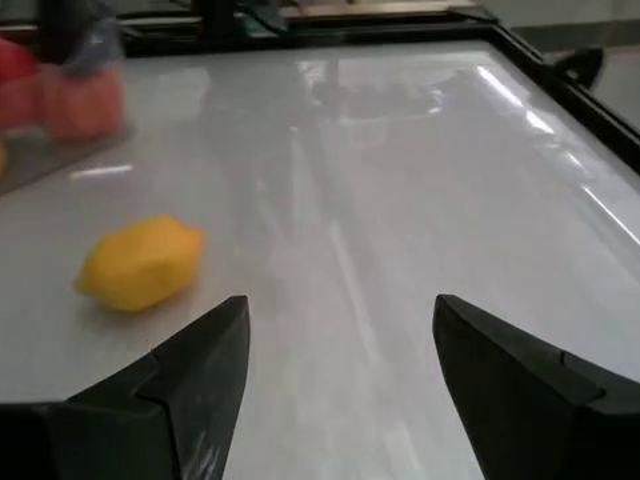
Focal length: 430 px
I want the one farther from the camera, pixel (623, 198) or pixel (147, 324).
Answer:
pixel (623, 198)
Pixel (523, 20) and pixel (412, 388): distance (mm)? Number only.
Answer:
3037
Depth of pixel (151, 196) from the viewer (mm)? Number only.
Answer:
344
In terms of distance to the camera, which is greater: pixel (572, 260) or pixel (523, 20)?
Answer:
pixel (523, 20)
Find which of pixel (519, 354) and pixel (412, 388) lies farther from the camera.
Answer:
pixel (412, 388)
